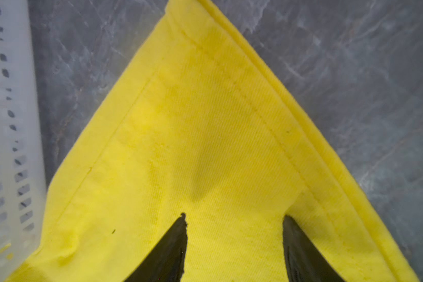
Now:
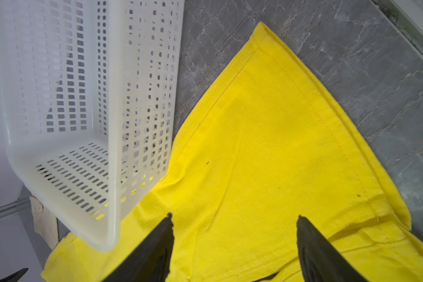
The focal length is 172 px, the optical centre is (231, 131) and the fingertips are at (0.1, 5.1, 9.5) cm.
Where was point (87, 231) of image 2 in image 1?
out of view
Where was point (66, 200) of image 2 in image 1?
out of view
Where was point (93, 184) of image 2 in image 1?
out of view
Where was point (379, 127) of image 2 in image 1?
[404, 179]
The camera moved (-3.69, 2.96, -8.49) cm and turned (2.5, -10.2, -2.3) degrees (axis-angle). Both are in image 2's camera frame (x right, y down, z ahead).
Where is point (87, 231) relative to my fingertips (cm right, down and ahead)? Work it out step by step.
Same point in image 1: out of view, so can't triangulate
Depth ~ 18.2 cm
Right of the camera ~ -15.3 cm
Down from the camera ~ 9.9 cm
Offset = (right, down, depth) - fingertips = (-15.3, 9.9, 18.2) - (0.1, 5.1, 9.5) = (-15.4, 4.8, 8.7) cm
Would the fingertips close on that exact spot? no
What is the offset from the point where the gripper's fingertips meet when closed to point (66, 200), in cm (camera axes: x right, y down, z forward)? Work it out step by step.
Same point in image 1: out of view, so can't triangulate
Depth ~ 21.3 cm
Right of the camera ~ -20.6 cm
Down from the camera ~ 8.0 cm
Offset = (right, down, depth) - fingertips = (-20.6, 8.0, 21.3) - (0.1, 5.1, 9.5) = (-20.7, 2.9, 11.8) cm
Would the fingertips close on that exact spot? no
